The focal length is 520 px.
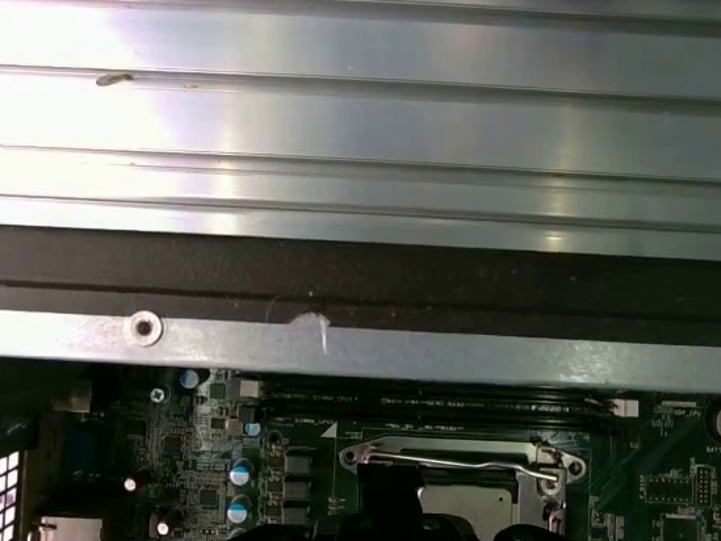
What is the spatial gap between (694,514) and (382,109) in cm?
22.5

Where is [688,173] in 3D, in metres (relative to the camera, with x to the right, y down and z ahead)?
(0.163, -0.048, 0.259)

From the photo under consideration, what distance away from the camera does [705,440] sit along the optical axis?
22.1 cm

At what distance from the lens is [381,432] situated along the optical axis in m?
0.217

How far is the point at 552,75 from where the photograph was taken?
0.255 meters

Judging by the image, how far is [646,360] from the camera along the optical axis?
7.3 centimetres

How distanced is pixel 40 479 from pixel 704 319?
0.701 ft

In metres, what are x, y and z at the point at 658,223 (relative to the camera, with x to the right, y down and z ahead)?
(0.148, -0.023, 0.260)

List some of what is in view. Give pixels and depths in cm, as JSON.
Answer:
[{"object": "lever", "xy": [453, 462], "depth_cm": 21.5}]

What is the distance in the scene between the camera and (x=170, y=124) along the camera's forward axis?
25.4cm

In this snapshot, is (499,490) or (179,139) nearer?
(499,490)

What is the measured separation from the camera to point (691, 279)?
72mm

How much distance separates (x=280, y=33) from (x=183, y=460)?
7.96 inches

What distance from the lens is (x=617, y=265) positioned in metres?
0.072

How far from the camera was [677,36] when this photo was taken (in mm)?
257

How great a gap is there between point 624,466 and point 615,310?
0.600ft

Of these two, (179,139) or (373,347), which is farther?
(179,139)

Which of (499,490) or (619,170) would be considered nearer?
(499,490)
